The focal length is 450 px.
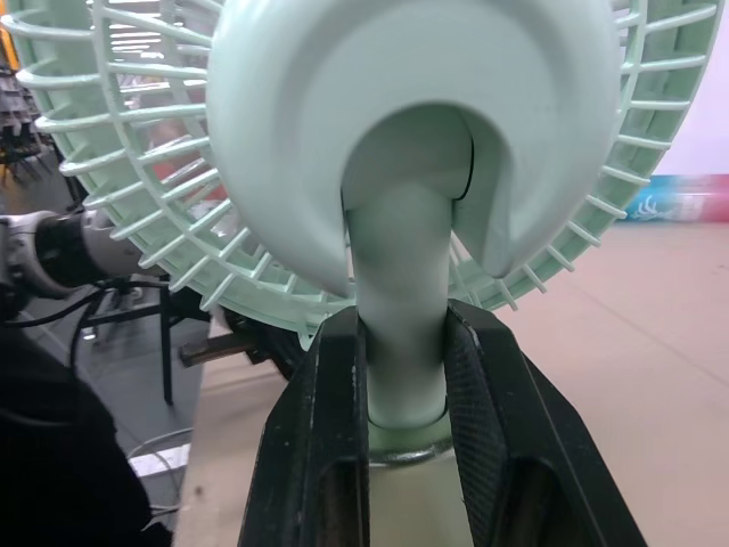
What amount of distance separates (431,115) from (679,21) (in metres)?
0.062

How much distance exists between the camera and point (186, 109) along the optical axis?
3.52 inches

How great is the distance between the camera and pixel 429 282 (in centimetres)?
7.8

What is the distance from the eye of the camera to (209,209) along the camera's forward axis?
3.98 inches

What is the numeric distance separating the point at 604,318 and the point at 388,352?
0.392m

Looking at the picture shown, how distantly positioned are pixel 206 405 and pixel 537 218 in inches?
14.49

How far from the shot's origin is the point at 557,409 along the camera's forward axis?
0.064 m

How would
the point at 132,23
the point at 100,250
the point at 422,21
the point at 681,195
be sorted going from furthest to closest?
the point at 681,195
the point at 100,250
the point at 132,23
the point at 422,21

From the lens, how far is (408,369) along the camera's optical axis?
0.091 metres

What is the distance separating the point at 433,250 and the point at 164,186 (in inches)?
2.36

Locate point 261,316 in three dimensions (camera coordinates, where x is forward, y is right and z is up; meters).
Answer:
(0.113, -0.027, -0.011)

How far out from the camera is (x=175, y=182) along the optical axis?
0.097 metres

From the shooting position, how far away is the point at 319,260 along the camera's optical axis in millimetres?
62

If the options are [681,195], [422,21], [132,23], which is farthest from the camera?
[681,195]

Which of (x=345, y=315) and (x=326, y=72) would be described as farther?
(x=345, y=315)

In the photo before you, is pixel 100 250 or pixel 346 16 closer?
pixel 346 16

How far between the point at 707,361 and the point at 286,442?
1.301 feet

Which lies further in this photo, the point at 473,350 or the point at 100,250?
the point at 100,250

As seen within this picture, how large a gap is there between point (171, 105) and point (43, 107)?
0.073 feet

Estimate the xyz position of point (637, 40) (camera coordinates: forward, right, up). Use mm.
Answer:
(86, 52, 45)

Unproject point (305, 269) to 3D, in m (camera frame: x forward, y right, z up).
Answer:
(0.063, -0.009, 0.000)

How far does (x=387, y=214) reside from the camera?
0.224 feet

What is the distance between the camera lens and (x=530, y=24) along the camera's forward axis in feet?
0.169
